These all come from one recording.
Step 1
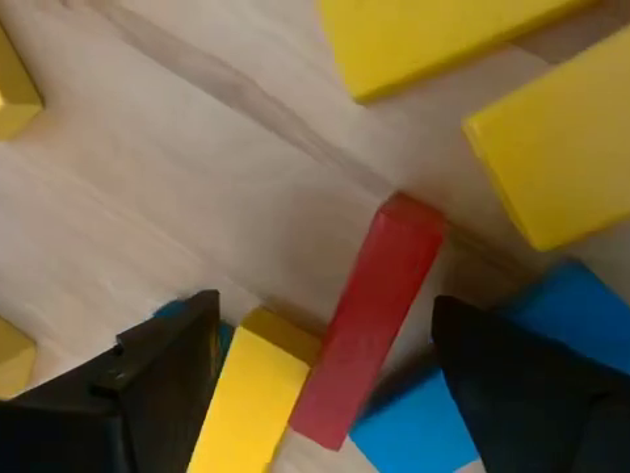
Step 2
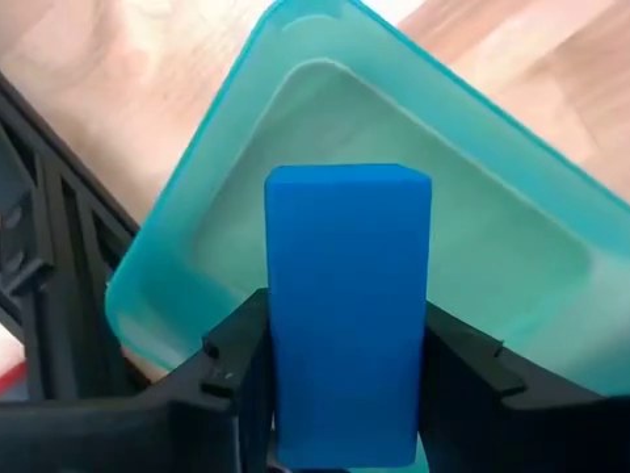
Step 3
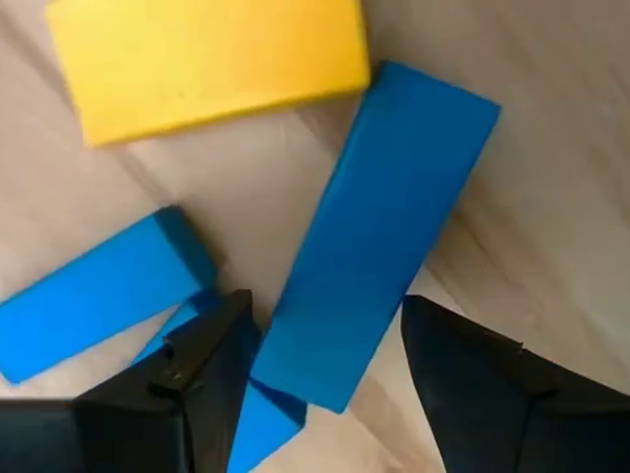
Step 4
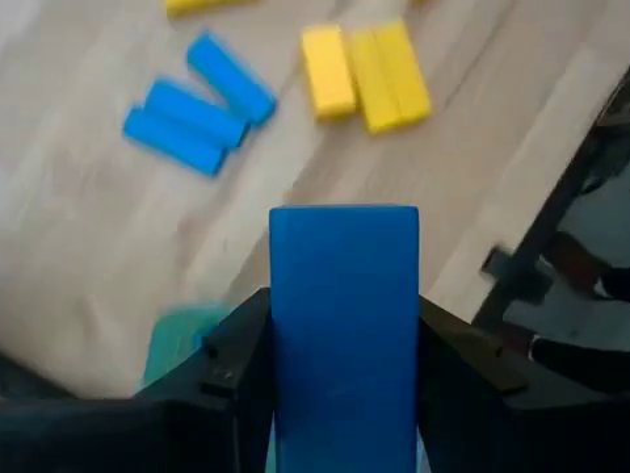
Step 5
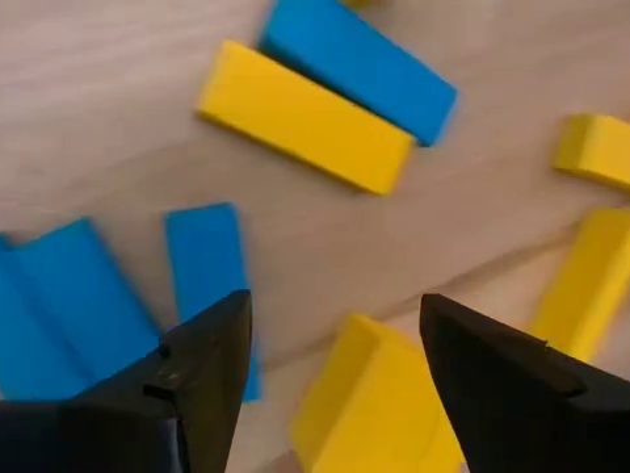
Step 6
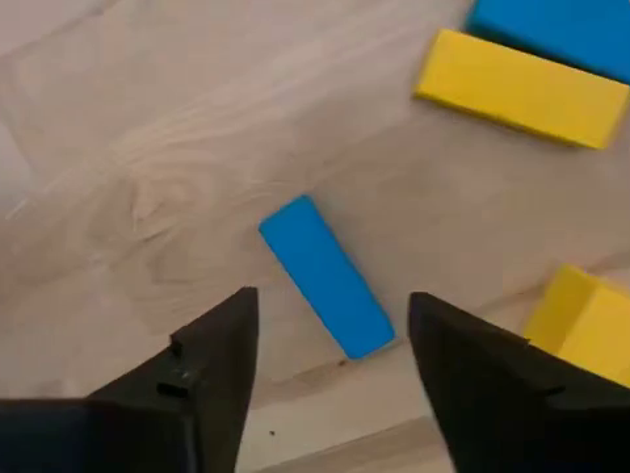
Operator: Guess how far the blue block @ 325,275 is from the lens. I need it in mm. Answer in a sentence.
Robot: Relative to the camera, the blue block @ 325,275 sits at a depth of 182 millimetres.
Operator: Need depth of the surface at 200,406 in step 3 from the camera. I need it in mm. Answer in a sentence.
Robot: The surface at 200,406 in step 3 has a depth from the camera of 63 millimetres.
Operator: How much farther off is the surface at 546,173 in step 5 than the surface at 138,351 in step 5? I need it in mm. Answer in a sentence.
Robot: Subtracting the depth of the surface at 138,351 in step 5 from that of the surface at 546,173 in step 5 gives 63 millimetres.
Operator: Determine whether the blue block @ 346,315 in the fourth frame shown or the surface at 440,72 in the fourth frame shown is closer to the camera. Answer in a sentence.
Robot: Of the surface at 440,72 in the fourth frame shown and the blue block @ 346,315 in the fourth frame shown, the one nearer the lens is the blue block @ 346,315 in the fourth frame shown.
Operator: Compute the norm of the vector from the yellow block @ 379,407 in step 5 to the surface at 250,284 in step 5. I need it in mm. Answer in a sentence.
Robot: From the yellow block @ 379,407 in step 5 to the surface at 250,284 in step 5 it is 68 millimetres.
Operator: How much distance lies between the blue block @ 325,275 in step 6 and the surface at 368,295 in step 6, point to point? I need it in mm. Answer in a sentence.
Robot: As the crow flies, the blue block @ 325,275 in step 6 to the surface at 368,295 in step 6 is 21 millimetres.
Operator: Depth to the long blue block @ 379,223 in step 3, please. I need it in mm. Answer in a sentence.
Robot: The camera sees the long blue block @ 379,223 in step 3 at a depth of 99 millimetres.
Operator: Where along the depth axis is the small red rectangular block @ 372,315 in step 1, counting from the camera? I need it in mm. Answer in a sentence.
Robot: The estimated depth of the small red rectangular block @ 372,315 in step 1 from the camera is 97 millimetres.
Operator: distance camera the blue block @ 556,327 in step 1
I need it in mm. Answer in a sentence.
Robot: The distance between the camera and the blue block @ 556,327 in step 1 comes out to 97 millimetres.
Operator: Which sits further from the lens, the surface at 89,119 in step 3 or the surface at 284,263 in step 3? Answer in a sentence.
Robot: Depth comparison of the surface at 284,263 in step 3 and the surface at 89,119 in step 3: the farther is the surface at 284,263 in step 3.
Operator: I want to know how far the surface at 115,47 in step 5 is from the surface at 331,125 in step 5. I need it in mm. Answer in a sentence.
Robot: The vector from the surface at 115,47 in step 5 to the surface at 331,125 in step 5 has a length of 72 millimetres.
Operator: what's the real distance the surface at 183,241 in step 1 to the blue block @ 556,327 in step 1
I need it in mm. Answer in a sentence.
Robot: In the real scene, the surface at 183,241 in step 1 and the blue block @ 556,327 in step 1 are separated by 106 millimetres, point to point.
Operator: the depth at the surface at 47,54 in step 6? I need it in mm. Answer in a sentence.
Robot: The range from the camera to the surface at 47,54 in step 6 is 175 millimetres.
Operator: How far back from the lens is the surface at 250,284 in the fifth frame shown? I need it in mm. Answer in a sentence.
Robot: Relative to the camera, the surface at 250,284 in the fifth frame shown sits at a depth of 162 millimetres.
